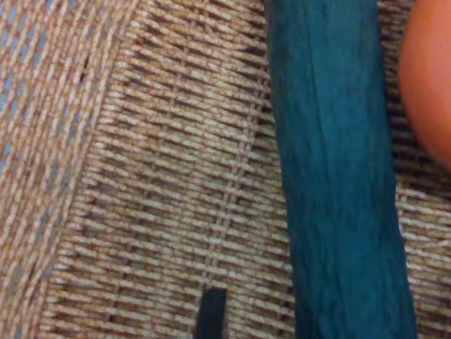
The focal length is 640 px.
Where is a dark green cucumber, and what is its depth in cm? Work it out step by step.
Location: (343, 211)
Edge pixels: (285, 196), (395, 185)
Apparent size = sqrt((395 - 285)^2 + (196 - 185)^2) = 111 px
Physical size ≈ 3.4 cm
Distance = focal length * physical size / apparent size = 640 * 3.4 / 111 = 19.6 cm
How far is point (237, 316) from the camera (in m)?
0.234
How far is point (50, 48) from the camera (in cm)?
24.6
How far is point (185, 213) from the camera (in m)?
0.244
